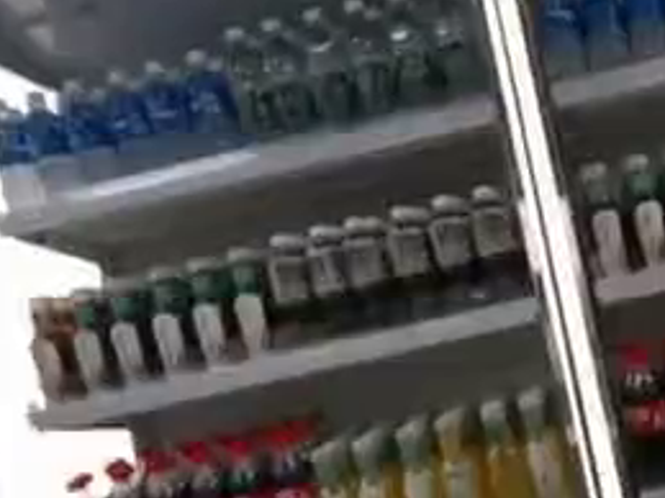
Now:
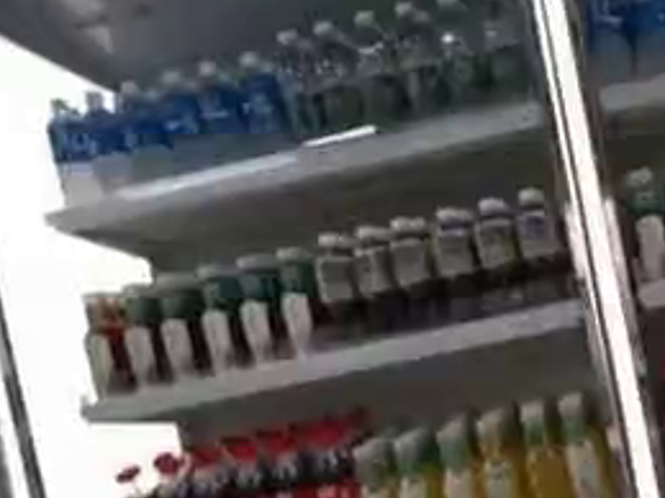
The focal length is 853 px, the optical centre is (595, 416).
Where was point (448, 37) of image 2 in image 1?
[398, 34]
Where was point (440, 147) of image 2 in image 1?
[392, 145]
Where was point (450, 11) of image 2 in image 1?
[400, 8]
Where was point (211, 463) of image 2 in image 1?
[166, 468]
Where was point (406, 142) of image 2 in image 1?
[359, 140]
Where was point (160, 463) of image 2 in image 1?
[113, 469]
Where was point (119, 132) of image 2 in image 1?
[62, 132]
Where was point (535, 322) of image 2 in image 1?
[492, 319]
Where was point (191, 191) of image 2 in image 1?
[138, 192]
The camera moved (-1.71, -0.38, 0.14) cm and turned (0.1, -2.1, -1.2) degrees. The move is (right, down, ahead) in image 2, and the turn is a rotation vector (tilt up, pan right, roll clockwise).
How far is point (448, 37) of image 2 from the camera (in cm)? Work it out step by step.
Same point in image 1: (398, 34)
Lens distortion: small
With the camera's turn undone = (398, 34) rotated by (-0.1, 2.1, 1.2) degrees = (439, 35)
Disparity in x = 439 - 448 = -9 px, too small to triangulate
Estimated depth ≈ 146.9 cm
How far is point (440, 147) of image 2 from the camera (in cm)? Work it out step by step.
Same point in image 1: (392, 145)
Lens distortion: small
With the camera's turn undone = (392, 145) rotated by (-0.1, 2.1, 1.2) degrees = (430, 145)
Disparity in x = 430 - 440 = -10 px
Pixels from centre = 430 - 595 = -165 px
Depth = (focal length · move right - pixels from centre · move ahead) / disparity = (853 · (-1.71) - (-165) · 0.14) / (-10) = (-1458.63 - (-23.1)) / (-10) = -1435.53 / (-10) = 143.6 cm
